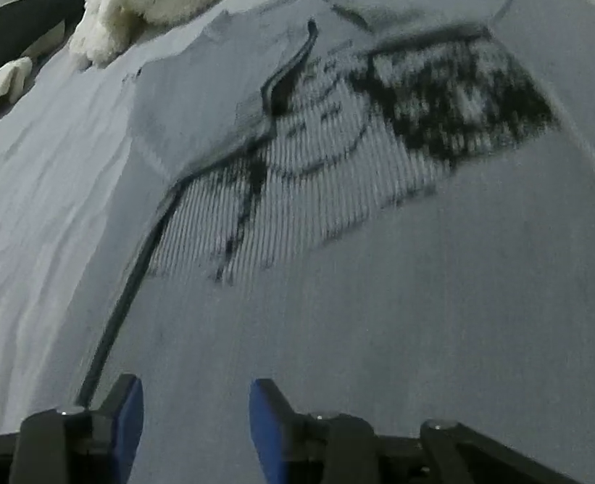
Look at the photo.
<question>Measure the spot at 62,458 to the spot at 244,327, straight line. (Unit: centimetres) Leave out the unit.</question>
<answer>15.4</answer>
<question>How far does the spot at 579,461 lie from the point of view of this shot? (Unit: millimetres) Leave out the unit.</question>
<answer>128</answer>
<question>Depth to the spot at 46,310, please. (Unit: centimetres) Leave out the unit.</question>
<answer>31.5</answer>
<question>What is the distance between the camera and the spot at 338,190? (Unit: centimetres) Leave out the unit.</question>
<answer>24.9</answer>
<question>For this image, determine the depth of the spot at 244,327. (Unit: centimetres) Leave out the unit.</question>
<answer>22.4</answer>
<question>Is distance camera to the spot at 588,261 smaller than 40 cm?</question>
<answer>yes</answer>
